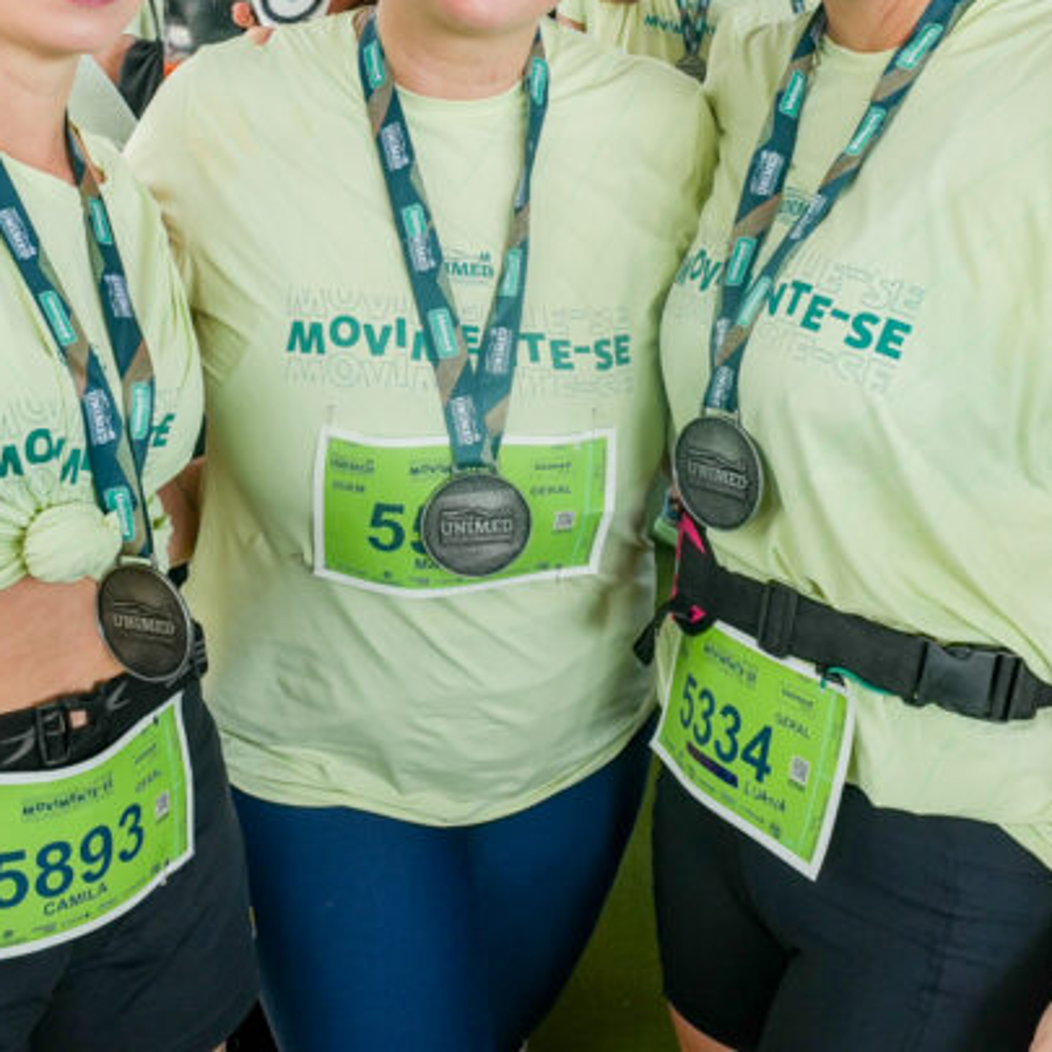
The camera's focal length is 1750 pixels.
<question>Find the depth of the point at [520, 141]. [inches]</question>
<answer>Roughly 44.5 inches.</answer>
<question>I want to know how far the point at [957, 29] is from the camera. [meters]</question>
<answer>Roughly 0.963 meters.</answer>
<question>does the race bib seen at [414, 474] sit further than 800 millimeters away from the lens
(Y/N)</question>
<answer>Y.</answer>
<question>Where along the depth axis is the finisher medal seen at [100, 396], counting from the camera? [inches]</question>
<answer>Roughly 36.9 inches.</answer>
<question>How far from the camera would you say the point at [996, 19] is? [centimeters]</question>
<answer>Roughly 95.1 centimeters.</answer>
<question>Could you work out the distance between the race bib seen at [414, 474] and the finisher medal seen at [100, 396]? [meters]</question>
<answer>Roughly 0.220 meters.</answer>
